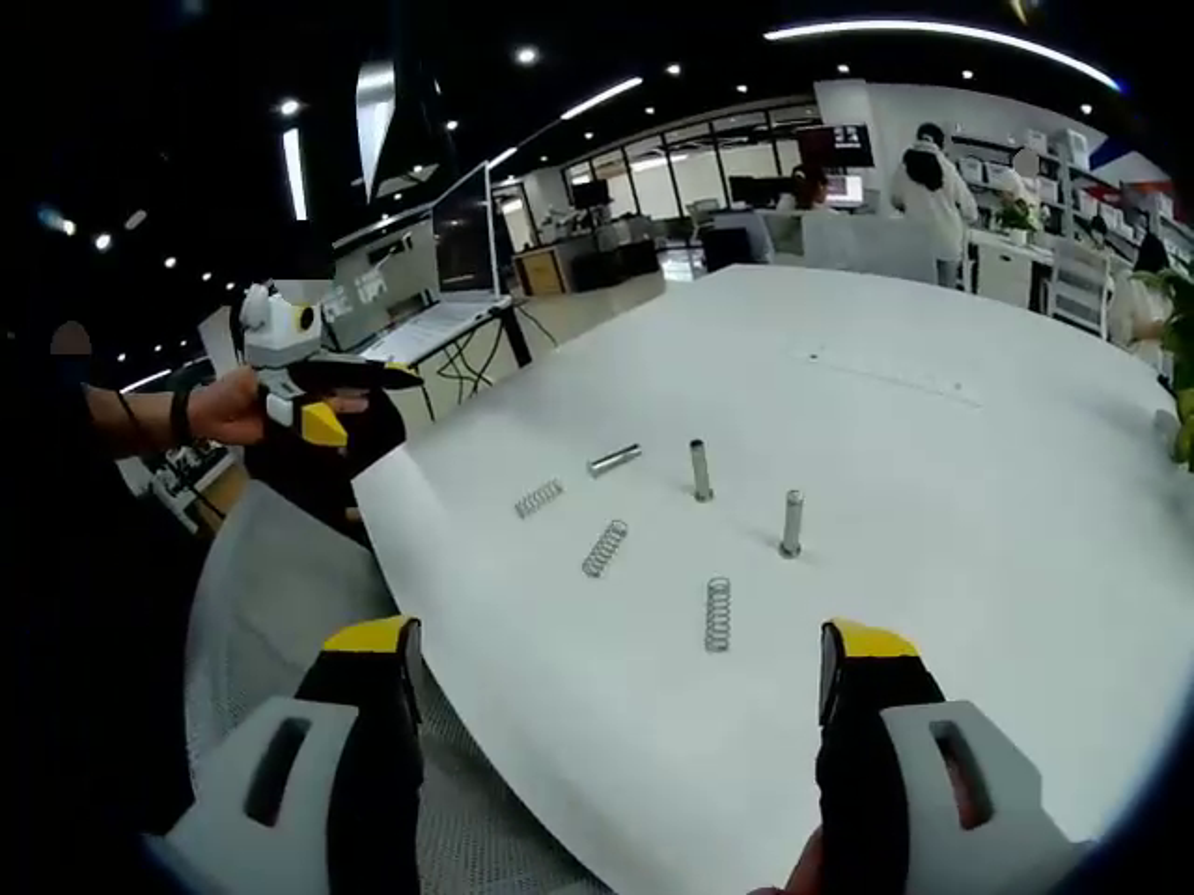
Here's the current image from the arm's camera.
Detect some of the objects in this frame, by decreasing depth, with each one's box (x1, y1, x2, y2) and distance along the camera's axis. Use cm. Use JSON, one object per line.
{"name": "white chair", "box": [687, 198, 720, 241], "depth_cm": 479.1}
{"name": "black monitor", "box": [573, 181, 610, 209], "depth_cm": 430.9}
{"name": "black monitor", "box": [729, 175, 795, 209], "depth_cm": 418.9}
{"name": "white chair", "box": [802, 211, 937, 285], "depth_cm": 89.7}
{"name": "black monitor", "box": [431, 164, 498, 293], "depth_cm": 58.6}
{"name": "metal cylindrical pin", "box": [588, 444, 642, 477], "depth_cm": 41.6}
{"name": "metal spring", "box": [515, 479, 563, 518], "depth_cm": 40.8}
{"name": "metal spring", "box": [582, 520, 629, 578], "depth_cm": 33.7}
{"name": "metal cylindrical pin", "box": [690, 440, 715, 502], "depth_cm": 33.6}
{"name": "metal cylindrical pin", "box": [780, 490, 804, 558], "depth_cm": 26.7}
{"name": "metal spring", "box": [705, 576, 731, 653], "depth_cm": 26.6}

